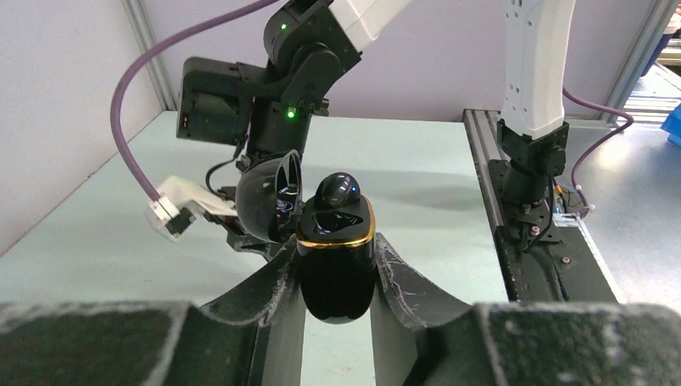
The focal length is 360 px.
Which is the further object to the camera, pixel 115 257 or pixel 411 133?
pixel 411 133

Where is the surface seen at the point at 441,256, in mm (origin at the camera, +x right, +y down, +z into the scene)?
(141, 87, 493)

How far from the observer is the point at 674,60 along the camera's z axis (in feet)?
3.288

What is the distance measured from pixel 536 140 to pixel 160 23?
2.601ft

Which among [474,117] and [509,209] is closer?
[509,209]

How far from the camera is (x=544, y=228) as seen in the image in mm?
501

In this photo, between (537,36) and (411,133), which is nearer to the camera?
(537,36)

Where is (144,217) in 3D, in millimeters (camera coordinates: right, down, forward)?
(-314, 40, 573)

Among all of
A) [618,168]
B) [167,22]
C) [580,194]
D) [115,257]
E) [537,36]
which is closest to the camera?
[537,36]

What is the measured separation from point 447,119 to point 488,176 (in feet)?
0.867

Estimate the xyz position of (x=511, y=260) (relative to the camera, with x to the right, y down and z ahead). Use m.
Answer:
(0.232, 0.091, 0.478)

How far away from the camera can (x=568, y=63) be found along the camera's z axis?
723 mm

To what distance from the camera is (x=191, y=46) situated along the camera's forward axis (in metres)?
0.815

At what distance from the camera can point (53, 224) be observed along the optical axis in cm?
57.1

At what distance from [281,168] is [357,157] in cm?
59.0

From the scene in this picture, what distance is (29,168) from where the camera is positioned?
57.0cm

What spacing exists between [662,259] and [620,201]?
0.121 metres

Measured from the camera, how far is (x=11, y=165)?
54.4cm

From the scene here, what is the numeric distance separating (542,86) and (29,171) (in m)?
0.753

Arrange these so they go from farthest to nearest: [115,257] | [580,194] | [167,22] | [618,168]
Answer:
[167,22], [618,168], [580,194], [115,257]

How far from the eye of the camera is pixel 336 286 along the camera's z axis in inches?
3.91

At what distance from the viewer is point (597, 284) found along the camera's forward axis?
1.451 ft

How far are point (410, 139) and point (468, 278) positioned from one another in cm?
35.1
